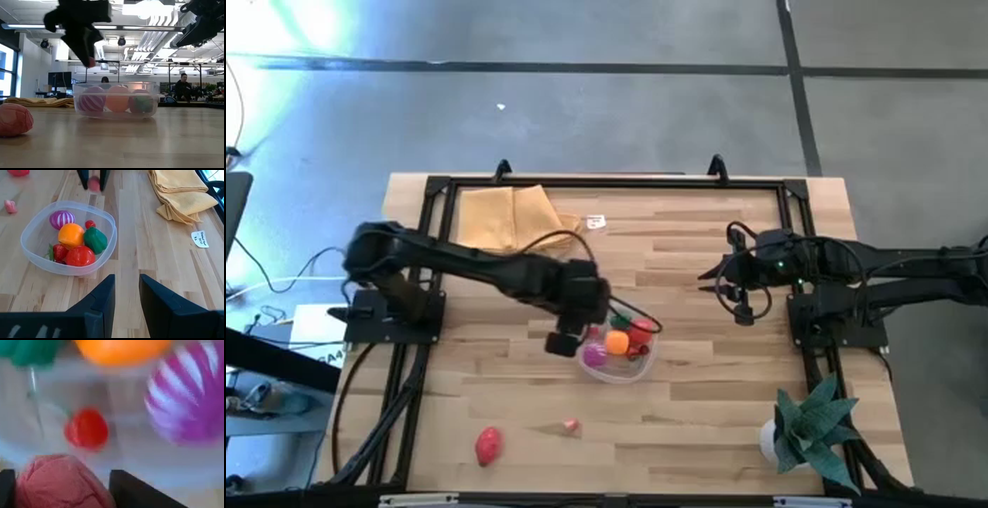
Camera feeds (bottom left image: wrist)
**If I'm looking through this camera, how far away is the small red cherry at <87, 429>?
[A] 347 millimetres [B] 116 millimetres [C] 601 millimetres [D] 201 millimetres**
[D] 201 millimetres

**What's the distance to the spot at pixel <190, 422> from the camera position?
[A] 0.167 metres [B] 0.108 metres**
[A] 0.167 metres

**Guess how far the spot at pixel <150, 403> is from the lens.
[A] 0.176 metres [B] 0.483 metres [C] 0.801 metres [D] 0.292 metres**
[A] 0.176 metres

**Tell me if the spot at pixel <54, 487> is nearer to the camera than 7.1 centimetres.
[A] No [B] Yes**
[A] No

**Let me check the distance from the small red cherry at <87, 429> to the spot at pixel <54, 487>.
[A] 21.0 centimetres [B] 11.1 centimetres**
[B] 11.1 centimetres

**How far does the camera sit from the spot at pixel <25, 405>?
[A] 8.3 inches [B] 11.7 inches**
[A] 8.3 inches

